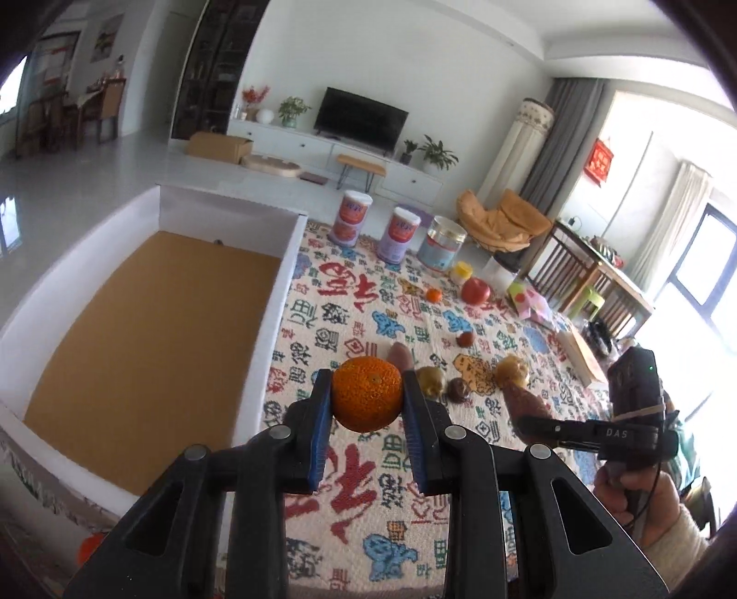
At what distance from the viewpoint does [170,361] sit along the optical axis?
10.95 inches

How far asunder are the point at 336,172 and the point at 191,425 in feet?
9.480

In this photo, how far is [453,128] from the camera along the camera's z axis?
2501 millimetres

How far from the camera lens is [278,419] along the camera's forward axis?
297 mm

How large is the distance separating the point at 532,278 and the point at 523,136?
59.03 inches

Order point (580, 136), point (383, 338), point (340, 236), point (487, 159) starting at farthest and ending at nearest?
point (487, 159) → point (580, 136) → point (340, 236) → point (383, 338)

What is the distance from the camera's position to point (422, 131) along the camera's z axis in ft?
8.349

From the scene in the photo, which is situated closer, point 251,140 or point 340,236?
point 340,236

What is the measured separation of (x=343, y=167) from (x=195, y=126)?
6.018 feet

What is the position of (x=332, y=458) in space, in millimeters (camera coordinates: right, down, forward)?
(-36, 171, 283)

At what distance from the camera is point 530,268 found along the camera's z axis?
239.0cm

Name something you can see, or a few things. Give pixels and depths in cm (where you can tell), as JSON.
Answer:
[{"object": "white box", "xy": [277, 323], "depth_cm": 27.3}, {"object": "orange mandarin", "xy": [367, 400], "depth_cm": 10.5}, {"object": "sweet potato", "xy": [523, 403]}, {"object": "patterned tablecloth", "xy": [350, 466], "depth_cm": 28.4}]

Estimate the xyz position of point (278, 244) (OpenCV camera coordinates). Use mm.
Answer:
(-151, -107, 480)

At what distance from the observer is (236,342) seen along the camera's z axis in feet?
1.120

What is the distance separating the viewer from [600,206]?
2046 mm

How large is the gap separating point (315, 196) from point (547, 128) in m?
2.503

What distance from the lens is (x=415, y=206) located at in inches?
114.21

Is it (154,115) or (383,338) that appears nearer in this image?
(383,338)
